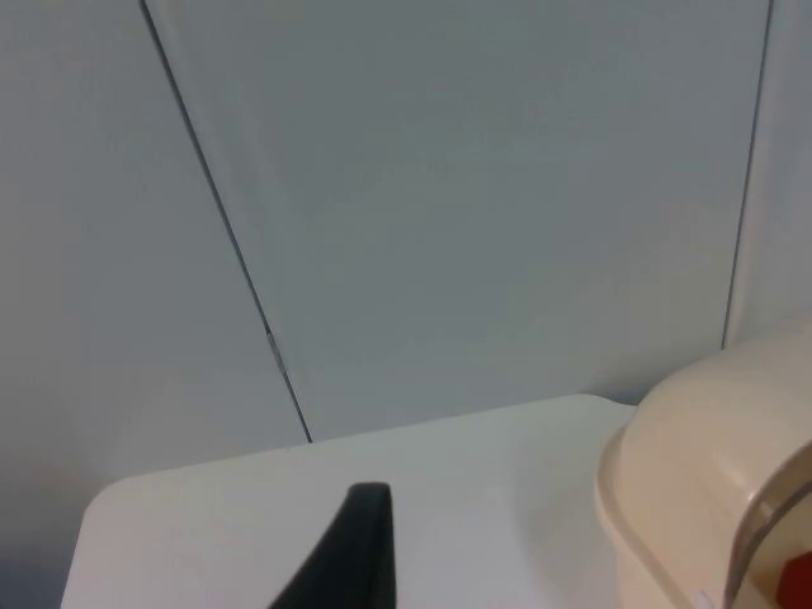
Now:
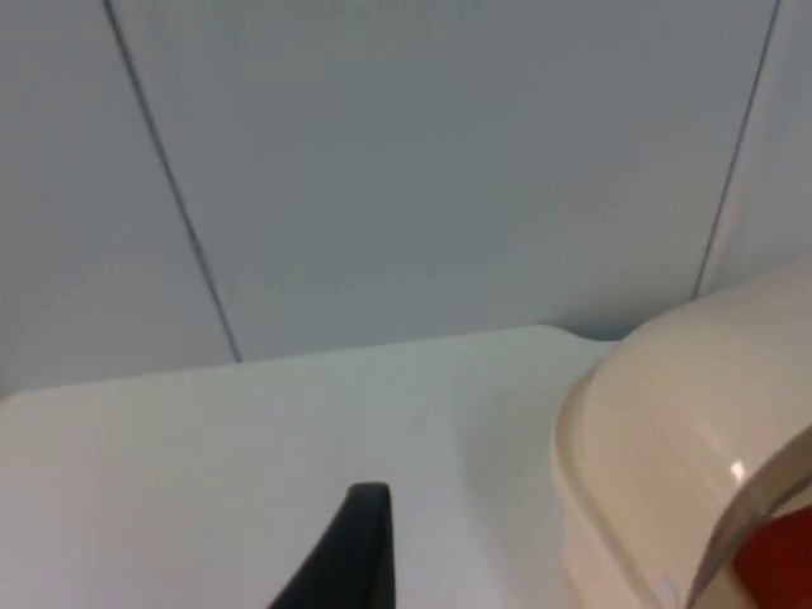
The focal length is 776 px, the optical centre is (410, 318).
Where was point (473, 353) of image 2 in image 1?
[520, 421]
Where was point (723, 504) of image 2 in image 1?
[739, 519]
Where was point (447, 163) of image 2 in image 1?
[483, 254]
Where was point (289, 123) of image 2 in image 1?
[349, 232]
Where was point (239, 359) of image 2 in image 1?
[310, 440]
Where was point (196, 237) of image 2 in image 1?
[272, 334]
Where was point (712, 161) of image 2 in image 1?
[716, 237]
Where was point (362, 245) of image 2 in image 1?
[414, 330]
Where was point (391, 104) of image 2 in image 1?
[433, 210]
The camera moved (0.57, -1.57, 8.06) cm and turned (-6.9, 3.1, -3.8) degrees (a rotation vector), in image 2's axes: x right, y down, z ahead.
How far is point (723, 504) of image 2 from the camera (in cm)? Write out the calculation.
In image 1: (739, 519)
Lens distortion: small
Corrected for the turn = (739, 519) rotated by (6.9, -3.1, 3.8) degrees = (673, 438)
Shift in y = 438 - 504 = -66 px
Pixels from centre = 438 - 318 = 120 px
Depth = (focal length × move down - pixels from centre × move ahead) / shift = (776 × (-1.57) - 120 × 8.06) / (-66) = (-1218.32 - 967.2) / (-66) = -2185.52 / (-66) = 33.1 cm
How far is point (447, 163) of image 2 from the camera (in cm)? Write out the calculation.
In image 1: (483, 254)
Lens distortion: small
Corrected for the turn = (483, 254) rotated by (6.9, -3.1, 3.8) degrees = (449, 163)
Shift in x = 449 - 447 = 2 px, too small to triangulate
Depth by eye ≈ 53.8 cm
